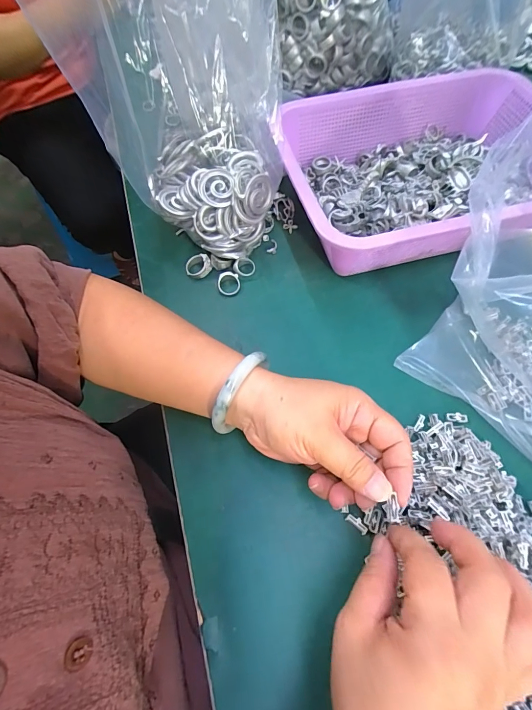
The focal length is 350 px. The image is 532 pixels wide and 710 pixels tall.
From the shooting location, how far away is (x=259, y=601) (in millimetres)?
252

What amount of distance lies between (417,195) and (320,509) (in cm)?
32.8

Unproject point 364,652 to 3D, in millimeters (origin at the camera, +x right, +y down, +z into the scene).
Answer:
(48, 145, 176)

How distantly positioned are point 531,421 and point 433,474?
0.10m

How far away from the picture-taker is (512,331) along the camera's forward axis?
32.9 centimetres

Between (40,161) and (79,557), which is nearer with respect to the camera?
(79,557)

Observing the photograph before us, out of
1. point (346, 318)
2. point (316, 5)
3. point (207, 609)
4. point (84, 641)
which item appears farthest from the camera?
point (316, 5)

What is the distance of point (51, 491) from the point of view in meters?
0.19

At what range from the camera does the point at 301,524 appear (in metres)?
0.27

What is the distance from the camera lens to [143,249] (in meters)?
0.39

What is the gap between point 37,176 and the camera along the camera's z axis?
74.9 cm

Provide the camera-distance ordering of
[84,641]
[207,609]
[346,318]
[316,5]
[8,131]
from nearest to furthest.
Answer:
[84,641] → [207,609] → [346,318] → [316,5] → [8,131]

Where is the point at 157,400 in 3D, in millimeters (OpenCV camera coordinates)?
(-90, 37, 288)

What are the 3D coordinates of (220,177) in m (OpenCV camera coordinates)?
(-0.045, -0.176, 0.338)

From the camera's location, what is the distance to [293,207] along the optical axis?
15.78 inches

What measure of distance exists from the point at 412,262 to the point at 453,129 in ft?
0.70

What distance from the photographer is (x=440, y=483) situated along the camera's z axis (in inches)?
10.51

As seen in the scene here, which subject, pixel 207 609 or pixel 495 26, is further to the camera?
pixel 495 26

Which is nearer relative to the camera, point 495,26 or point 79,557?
point 79,557

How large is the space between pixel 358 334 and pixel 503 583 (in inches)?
8.36

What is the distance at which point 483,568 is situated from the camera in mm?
187

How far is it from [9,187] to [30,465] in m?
1.79

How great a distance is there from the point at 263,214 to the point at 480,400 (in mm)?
265
